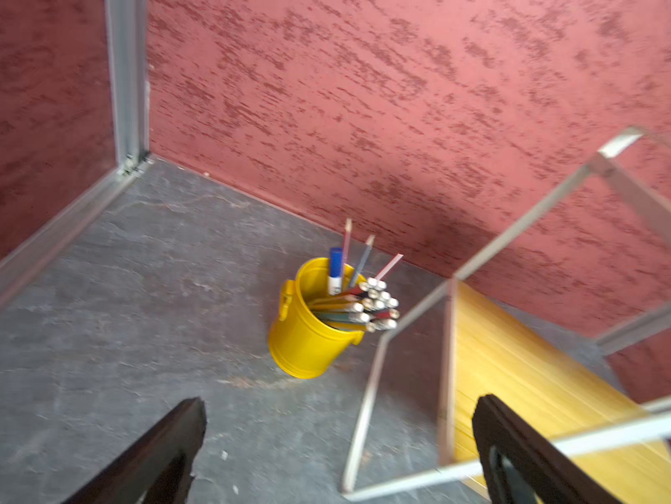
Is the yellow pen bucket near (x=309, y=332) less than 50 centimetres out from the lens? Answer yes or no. yes
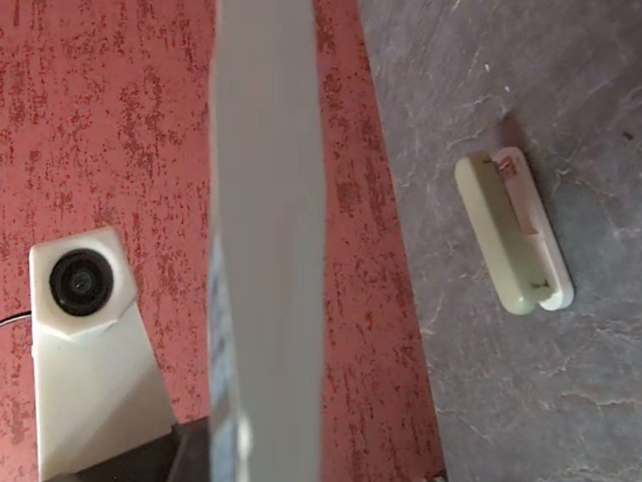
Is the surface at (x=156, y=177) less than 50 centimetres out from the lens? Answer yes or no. no
